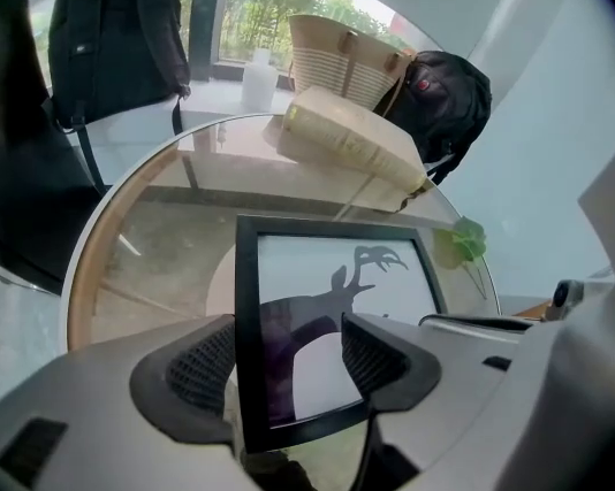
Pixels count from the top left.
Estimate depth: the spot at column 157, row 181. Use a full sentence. The distance between the lens and the spot at column 157, row 181 is 137 mm.
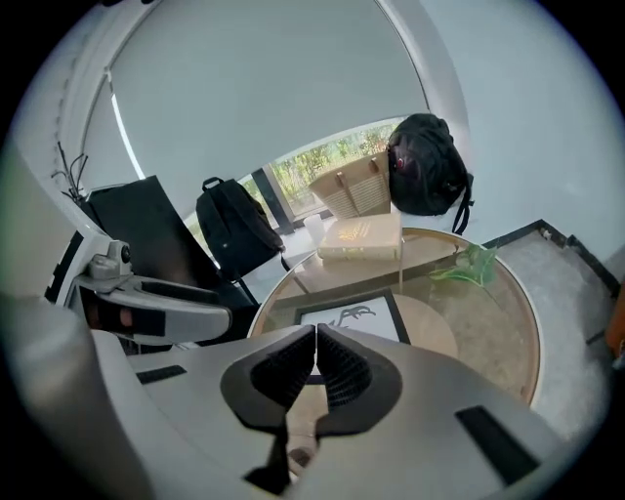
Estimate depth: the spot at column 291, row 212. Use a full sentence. The distance between the lens and the spot at column 291, row 212 is 951 mm.
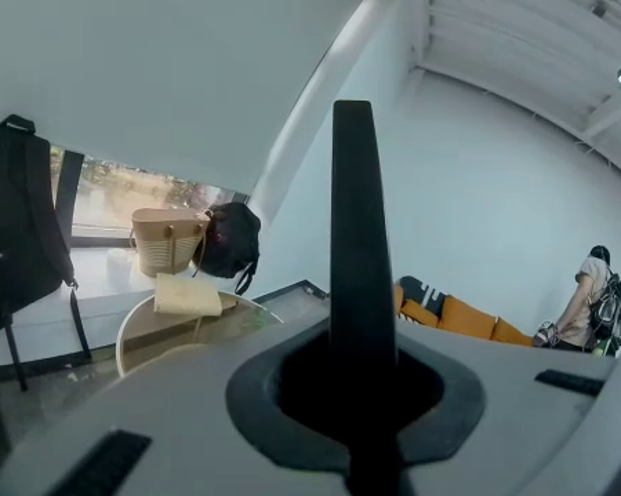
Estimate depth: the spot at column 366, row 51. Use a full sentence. The distance between the lens and the spot at column 366, row 51 is 987 mm.
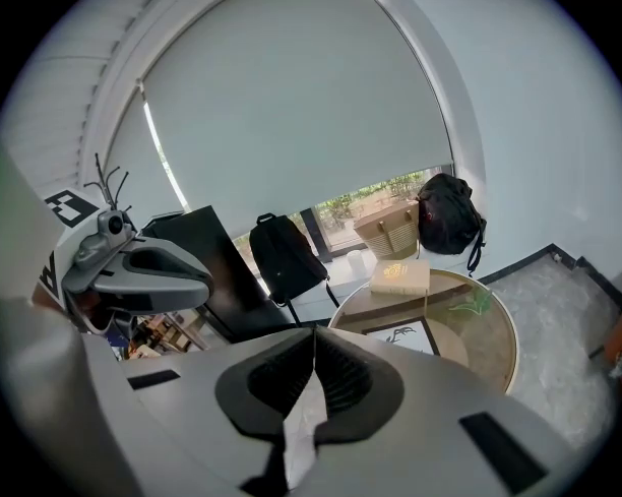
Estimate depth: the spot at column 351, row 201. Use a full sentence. The distance between the lens and the spot at column 351, row 201 is 1183 mm.
